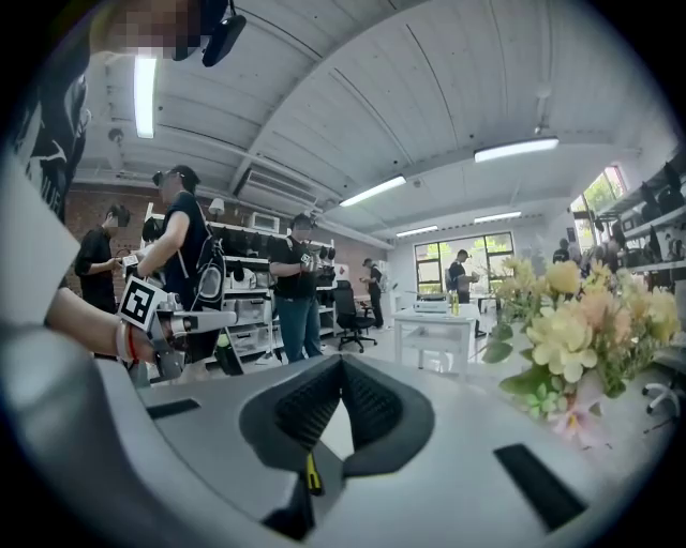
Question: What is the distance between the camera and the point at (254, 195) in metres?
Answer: 2.48 meters

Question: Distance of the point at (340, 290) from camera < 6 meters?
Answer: Yes

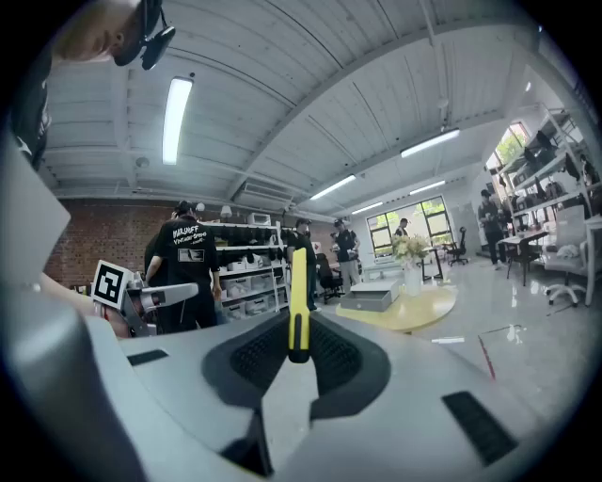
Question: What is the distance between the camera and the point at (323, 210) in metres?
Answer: 5.71 meters

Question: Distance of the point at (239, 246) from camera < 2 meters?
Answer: No

